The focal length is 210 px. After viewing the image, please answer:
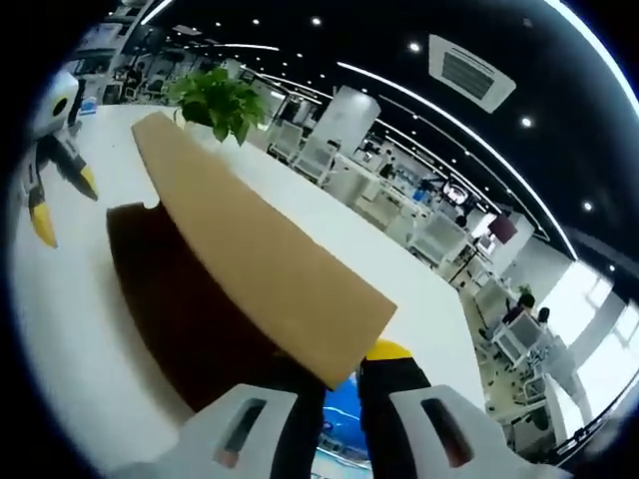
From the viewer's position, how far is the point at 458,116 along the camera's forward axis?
2760 mm

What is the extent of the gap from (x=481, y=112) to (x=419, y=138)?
3069mm

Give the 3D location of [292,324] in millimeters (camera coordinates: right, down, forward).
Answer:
(-14, 28, 67)

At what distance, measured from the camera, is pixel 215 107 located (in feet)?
1.484

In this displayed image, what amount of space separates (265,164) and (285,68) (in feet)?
20.285

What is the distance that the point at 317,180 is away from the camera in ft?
9.052

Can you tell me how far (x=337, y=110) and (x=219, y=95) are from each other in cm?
538.5

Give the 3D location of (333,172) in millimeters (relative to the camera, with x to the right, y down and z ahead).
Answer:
(-8, -1031, 2928)

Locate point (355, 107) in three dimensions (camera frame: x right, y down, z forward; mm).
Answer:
(567, -3627, 4753)

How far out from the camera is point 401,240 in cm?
269.3

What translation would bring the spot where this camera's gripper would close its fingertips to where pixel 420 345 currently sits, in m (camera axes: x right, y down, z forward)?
(0.188, 0.182, 0.291)

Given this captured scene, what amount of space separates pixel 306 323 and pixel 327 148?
9.793 ft

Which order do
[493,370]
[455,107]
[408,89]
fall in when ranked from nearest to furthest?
1. [493,370]
2. [455,107]
3. [408,89]

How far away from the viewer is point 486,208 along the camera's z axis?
4.918 meters

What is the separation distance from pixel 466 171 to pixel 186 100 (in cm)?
639.8

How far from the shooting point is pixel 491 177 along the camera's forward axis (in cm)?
417.0

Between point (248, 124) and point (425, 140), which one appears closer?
point (248, 124)

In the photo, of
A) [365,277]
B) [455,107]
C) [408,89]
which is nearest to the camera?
[365,277]

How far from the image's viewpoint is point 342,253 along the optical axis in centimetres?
58.4

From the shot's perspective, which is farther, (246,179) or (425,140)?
(425,140)

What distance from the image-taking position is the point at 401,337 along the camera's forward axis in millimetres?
412

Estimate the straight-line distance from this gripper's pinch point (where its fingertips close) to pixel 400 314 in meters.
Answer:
0.408

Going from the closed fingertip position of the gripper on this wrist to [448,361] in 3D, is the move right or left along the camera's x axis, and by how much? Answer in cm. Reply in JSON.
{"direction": "right", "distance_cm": 27.6}

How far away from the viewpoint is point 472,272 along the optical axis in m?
3.231

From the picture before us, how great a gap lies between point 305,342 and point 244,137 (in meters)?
0.733

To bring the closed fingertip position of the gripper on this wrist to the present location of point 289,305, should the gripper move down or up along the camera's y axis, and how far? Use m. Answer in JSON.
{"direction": "up", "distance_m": 0.033}

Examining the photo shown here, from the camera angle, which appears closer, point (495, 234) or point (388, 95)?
point (495, 234)
